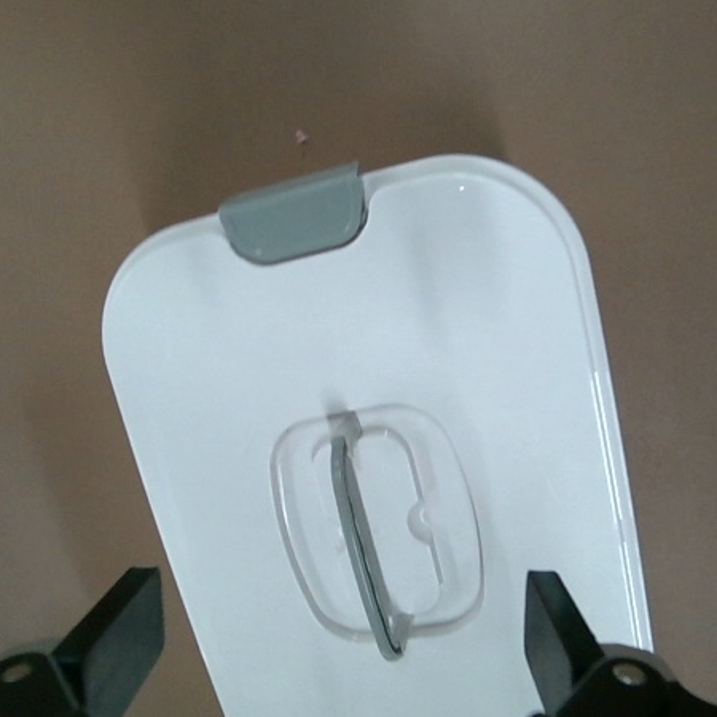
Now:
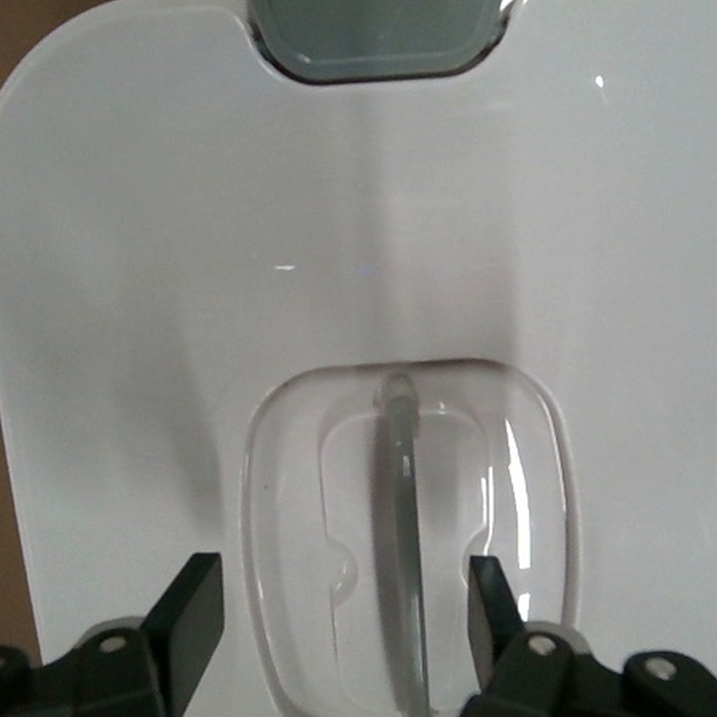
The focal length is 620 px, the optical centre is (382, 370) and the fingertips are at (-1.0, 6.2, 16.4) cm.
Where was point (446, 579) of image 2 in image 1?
[399, 535]
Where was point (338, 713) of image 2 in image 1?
[354, 621]
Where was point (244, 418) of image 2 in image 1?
[266, 454]
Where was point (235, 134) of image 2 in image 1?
[231, 298]
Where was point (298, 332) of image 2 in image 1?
[287, 402]
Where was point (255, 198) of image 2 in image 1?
[249, 331]
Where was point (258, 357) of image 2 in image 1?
[268, 418]
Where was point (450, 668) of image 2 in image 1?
[413, 585]
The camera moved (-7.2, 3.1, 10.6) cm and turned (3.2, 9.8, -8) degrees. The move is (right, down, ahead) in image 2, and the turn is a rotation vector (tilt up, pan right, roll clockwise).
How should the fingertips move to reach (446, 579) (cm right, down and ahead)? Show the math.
Same point in image 1: (399, 535)
Lens distortion: small
Corrected for the turn = (399, 535) rotated by (-3.2, -9.8, 8) degrees = (266, 568)
Disparity in x = 266 - 446 = -180 px
Pixels from centre = 266 - 382 = -116 px
Depth = (focal length * move right - pixels from centre * move ahead) / disparity = (620 * (-7.2) - (-116) * 10.6) / (-180) = (-4464 - (-1229.6)) / (-180) = -3234.4 / (-180) = 18.0 cm
Right of the camera = (x - centre x) * depth / focal length = (446 - 382) * 18.0 / 620 = 1.9 cm
Down from the camera = (y - centre y) * depth / focal length = (579 - 370) * 18.0 / 620 = 6.1 cm
From the fingertips = (right, down, depth) - fingertips = (1.9, 6.1, 18.0) - (-1.0, 6.2, 16.4) = (2.9, -0.1, 1.6) cm
Would the fingertips close on that exact spot? maybe
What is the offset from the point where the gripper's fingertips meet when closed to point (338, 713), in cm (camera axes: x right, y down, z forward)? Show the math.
Same point in image 1: (354, 621)
Lens distortion: small
Corrected for the turn = (354, 621) rotated by (-3.2, -9.8, 8) degrees = (205, 656)
Disparity in x = 205 - 338 = -133 px
Pixels from centre = 205 - 382 = -177 px
Depth = (focal length * move right - pixels from centre * move ahead) / disparity = (620 * (-7.2) - (-177) * 10.6) / (-133) = (-4464 - (-1876.2)) / (-133) = -2587.8 / (-133) = 19.5 cm
Right of the camera = (x - centre x) * depth / focal length = (338 - 382) * 19.5 / 620 = -1.4 cm
Down from the camera = (y - centre y) * depth / focal length = (713 - 370) * 19.5 / 620 = 10.8 cm
From the fingertips = (right, down, depth) - fingertips = (-1.4, 10.8, 19.5) - (-1.0, 6.2, 16.4) = (-0.4, 4.6, 3.1) cm
Would the fingertips close on that exact spot? no
